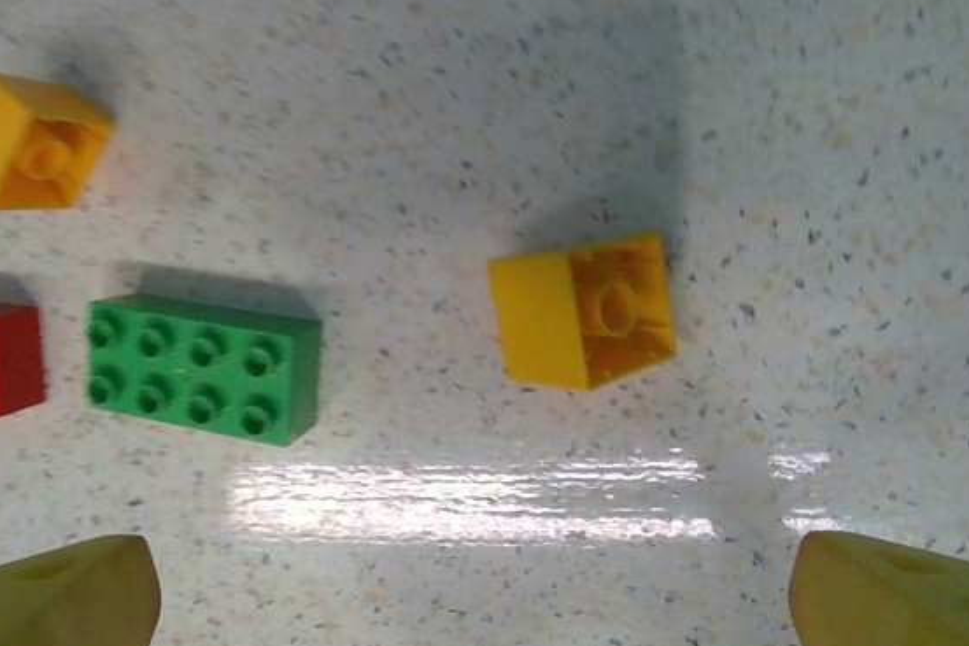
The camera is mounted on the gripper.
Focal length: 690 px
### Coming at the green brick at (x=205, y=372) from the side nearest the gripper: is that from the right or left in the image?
right

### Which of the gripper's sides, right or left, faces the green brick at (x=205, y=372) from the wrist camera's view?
left

